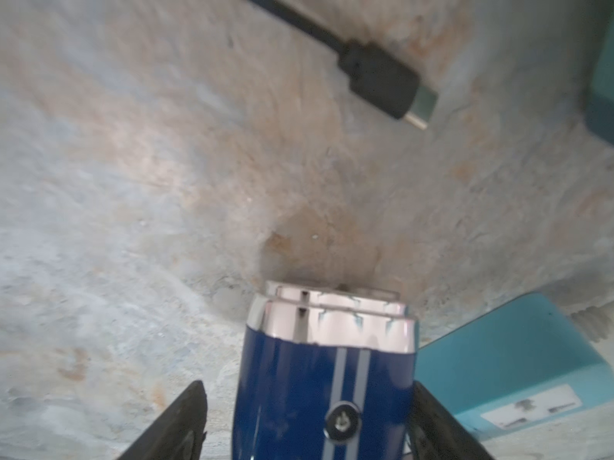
> Which do the jaws come closer to, the blue electric shaver or the black charging plug? Use a full sentence.
In the comparison of the blue electric shaver and the black charging plug, the gripper's nearest is the blue electric shaver.
